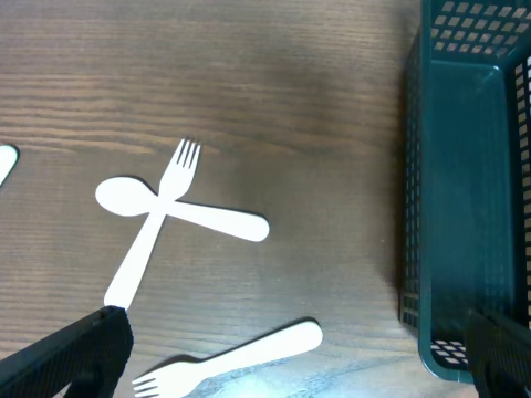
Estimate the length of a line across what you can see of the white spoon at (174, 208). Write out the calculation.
True size ≈ 16.1 cm
Endpoints: (96, 189), (268, 232)
Apparent size = √((268 - 96)² + (232 - 189)²) = 177 px
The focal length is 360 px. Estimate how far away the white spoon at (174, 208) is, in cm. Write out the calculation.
Depth = focal length · true size / apparent size = 360 · 16.1 / 177 = 32.7 cm
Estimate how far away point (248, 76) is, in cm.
35.5
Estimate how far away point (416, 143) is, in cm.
29.2
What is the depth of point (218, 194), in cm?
32.9
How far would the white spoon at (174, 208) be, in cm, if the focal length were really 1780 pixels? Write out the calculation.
Depth = focal length · true size / apparent size = 1780 · 16.1 / 177 = 161.9 cm
